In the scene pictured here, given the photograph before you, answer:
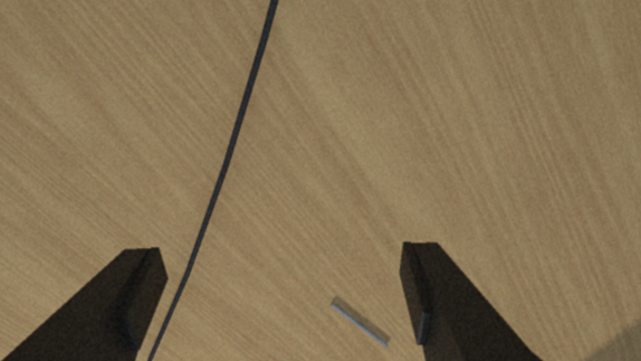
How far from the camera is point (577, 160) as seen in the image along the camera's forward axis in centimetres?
21.9

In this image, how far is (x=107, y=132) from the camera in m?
0.208

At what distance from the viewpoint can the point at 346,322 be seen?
0.936ft

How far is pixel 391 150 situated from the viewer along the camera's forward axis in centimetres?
21.5

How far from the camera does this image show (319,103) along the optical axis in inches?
7.91

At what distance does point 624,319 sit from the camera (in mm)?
285

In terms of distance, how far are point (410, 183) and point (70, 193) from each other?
0.625 ft

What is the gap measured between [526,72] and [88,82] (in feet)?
0.685

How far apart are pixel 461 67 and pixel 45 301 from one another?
11.69 inches

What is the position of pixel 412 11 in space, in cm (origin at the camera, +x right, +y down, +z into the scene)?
(4.0, -7.4, 17.9)

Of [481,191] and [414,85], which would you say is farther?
[481,191]

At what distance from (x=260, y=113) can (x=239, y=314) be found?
15.0cm

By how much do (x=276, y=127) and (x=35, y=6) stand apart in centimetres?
11.8

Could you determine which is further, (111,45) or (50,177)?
(50,177)

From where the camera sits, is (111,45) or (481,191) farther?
(481,191)

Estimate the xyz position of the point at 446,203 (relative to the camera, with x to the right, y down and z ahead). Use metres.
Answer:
(0.072, 0.013, 0.233)

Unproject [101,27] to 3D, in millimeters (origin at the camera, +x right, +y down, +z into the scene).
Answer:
(-98, -69, 181)

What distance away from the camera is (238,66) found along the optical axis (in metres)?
0.191

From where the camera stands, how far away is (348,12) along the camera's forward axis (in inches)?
7.06

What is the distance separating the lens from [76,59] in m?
0.189

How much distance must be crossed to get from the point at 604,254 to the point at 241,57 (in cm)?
24.4
